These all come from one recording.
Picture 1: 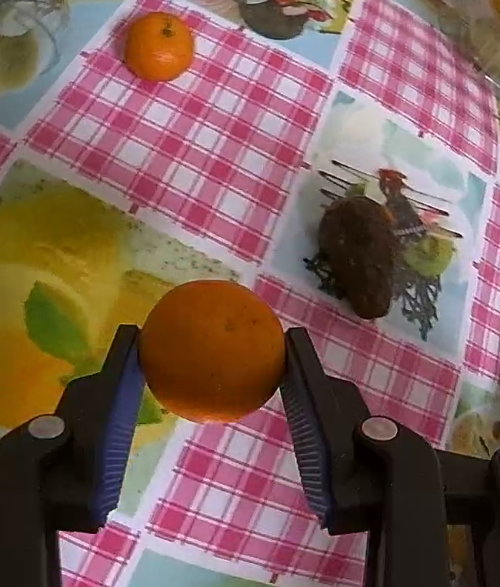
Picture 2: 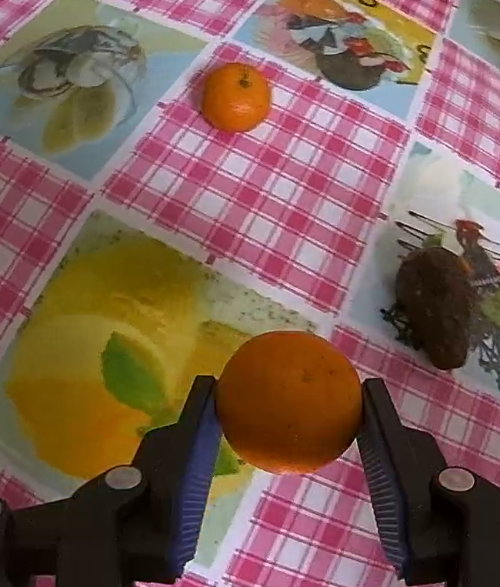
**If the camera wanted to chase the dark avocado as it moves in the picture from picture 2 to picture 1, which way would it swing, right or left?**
left

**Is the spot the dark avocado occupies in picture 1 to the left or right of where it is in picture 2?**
left

